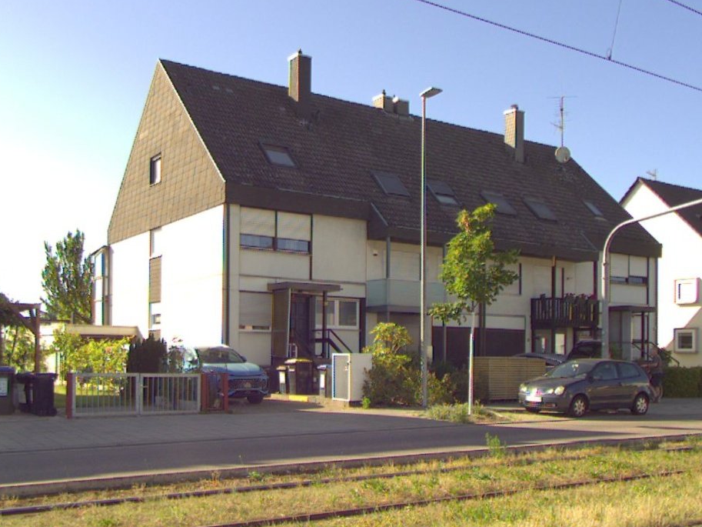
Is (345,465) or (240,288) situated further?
(240,288)

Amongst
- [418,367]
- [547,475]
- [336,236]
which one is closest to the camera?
[547,475]

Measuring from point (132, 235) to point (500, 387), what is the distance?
53.4ft

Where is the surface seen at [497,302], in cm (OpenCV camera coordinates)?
(601, 163, 3290)

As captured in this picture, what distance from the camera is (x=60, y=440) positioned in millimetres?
11891

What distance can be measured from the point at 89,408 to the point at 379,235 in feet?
50.7

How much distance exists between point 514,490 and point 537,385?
12.6m

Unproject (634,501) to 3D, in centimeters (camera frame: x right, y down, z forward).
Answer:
(265, 217, 737)

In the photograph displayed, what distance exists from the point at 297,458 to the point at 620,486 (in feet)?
12.2

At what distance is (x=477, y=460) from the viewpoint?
392 inches

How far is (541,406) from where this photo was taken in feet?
69.1

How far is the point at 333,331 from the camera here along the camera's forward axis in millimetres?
27742

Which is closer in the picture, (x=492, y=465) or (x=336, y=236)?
(x=492, y=465)

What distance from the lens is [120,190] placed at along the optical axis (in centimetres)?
3256

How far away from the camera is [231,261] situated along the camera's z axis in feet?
82.6

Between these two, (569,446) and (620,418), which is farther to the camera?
(620,418)

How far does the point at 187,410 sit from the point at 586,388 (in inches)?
415

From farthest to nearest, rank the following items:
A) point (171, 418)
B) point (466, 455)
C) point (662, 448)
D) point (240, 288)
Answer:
point (240, 288)
point (171, 418)
point (662, 448)
point (466, 455)

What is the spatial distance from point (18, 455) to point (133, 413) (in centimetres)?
591

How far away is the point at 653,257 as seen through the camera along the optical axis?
152ft

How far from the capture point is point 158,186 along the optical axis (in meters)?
28.9

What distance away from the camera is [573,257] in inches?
1425

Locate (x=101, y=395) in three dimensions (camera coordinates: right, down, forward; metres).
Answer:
(-6.87, 3.46, 19.92)
